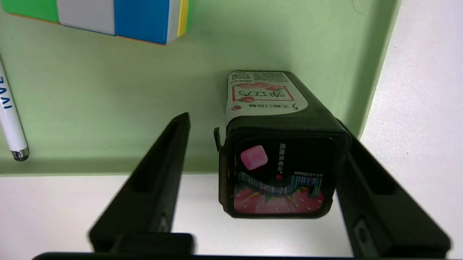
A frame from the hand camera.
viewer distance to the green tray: 6.2 inches
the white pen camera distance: 6.1 inches
